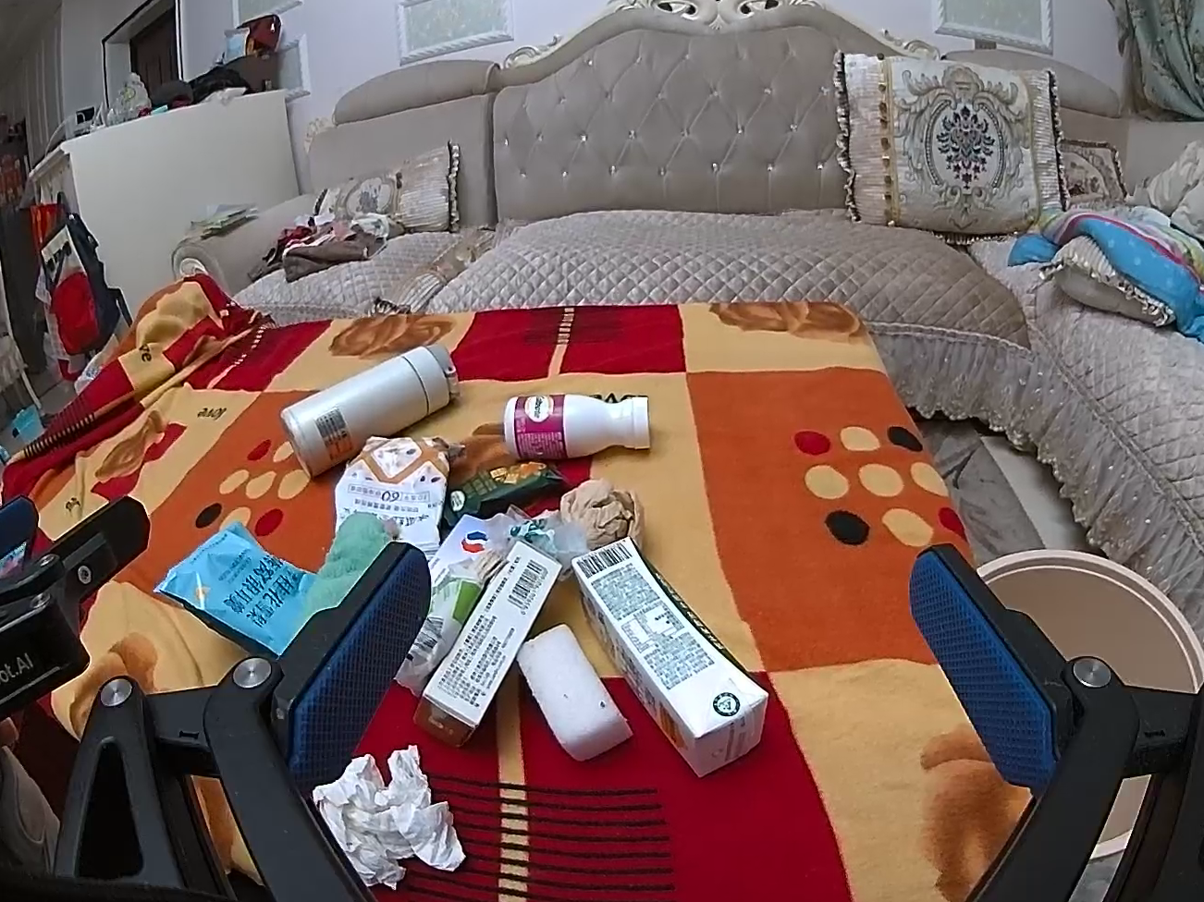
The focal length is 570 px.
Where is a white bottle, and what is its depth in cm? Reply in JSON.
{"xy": [541, 426], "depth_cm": 41.3}
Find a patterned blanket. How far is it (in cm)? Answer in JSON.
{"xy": [787, 484], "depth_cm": 39.4}
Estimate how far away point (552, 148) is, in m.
1.651
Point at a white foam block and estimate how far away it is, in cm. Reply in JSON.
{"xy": [576, 705], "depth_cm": 21.5}
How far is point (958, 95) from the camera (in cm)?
126.1
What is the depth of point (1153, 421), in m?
0.651
